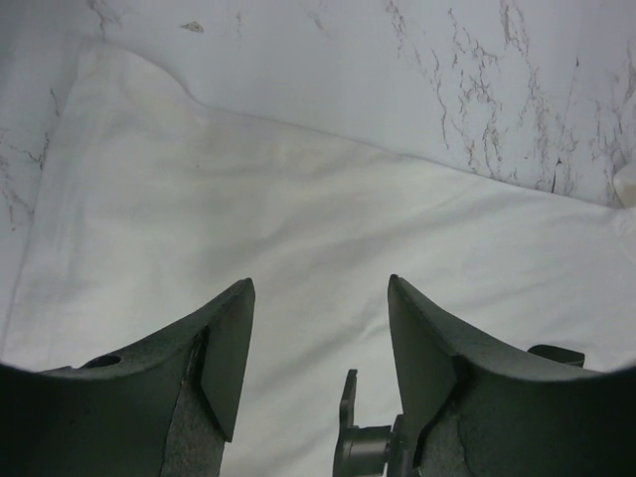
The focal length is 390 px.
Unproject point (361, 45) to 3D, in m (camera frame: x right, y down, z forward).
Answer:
(0.025, -0.128, 0.254)

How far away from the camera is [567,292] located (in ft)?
1.104

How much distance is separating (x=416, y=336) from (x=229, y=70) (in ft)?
0.637

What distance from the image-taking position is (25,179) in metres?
0.197

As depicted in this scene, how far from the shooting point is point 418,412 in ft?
0.327

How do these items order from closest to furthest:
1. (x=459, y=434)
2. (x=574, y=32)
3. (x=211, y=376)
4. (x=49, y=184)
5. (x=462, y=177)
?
(x=459, y=434), (x=211, y=376), (x=49, y=184), (x=462, y=177), (x=574, y=32)

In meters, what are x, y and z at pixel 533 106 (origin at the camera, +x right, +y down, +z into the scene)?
(0.168, -0.107, 0.308)

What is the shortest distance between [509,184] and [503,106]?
0.060m

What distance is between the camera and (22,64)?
192mm

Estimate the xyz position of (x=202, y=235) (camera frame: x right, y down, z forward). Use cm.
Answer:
(-7.1, -0.3, 22.9)

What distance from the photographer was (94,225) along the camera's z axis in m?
0.209

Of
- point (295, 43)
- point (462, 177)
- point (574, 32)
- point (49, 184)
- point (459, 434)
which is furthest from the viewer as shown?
point (574, 32)

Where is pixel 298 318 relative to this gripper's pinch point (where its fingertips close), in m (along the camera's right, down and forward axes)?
(-0.015, 0.032, 0.104)

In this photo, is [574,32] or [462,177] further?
[574,32]

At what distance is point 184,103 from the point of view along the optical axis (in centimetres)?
21.9

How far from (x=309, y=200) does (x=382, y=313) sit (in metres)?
0.096

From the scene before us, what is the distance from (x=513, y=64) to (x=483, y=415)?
31.4 centimetres

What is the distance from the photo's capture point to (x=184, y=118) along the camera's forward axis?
0.220 meters

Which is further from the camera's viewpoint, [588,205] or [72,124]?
[588,205]

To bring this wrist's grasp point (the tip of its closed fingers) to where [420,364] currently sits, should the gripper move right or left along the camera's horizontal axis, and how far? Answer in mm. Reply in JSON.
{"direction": "right", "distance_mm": 26}

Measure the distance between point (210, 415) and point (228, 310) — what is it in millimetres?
28

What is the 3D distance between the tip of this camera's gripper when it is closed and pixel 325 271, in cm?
10.8

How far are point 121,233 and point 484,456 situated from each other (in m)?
0.208

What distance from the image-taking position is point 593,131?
33.4 cm

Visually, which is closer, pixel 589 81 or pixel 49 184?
pixel 49 184

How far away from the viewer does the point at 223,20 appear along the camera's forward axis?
8.79 inches

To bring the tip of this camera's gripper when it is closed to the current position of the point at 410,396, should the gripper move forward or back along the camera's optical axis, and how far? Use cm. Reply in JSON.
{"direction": "back", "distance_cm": 4.2}
